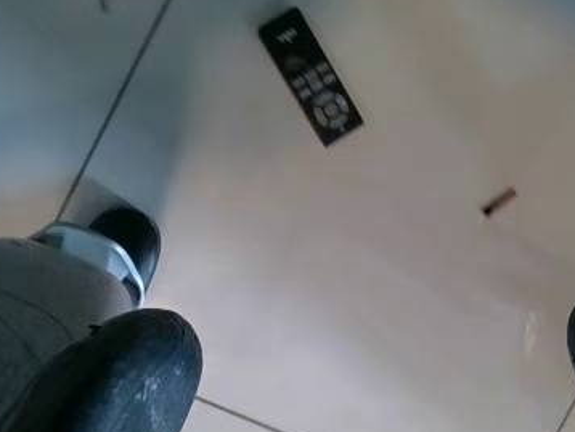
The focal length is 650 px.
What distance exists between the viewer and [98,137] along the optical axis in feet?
1.931

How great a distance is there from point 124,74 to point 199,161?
97 mm

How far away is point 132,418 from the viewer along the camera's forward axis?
0.074 meters

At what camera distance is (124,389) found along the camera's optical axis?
0.072 m

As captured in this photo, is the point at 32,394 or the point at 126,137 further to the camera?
the point at 126,137

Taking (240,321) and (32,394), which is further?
(240,321)

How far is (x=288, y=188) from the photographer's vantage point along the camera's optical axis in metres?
0.615

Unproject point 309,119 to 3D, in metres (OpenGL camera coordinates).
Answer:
(0.021, 0.089, -0.613)

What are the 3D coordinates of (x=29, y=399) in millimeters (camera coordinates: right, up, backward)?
(-27, -20, -70)

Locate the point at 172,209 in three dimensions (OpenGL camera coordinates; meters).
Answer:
(-0.103, 0.005, -0.601)

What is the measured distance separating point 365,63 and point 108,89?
0.768 ft

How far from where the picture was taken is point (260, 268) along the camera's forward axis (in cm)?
61.8

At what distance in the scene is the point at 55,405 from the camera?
67mm

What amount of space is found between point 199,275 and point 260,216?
0.080 meters

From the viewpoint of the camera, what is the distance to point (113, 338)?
0.082m

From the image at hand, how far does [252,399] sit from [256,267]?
13.7 centimetres

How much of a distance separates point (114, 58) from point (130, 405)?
21.73 inches

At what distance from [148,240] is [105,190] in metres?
0.063

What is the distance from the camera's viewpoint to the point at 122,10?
23.02 inches

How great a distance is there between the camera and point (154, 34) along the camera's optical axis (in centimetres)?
58.8
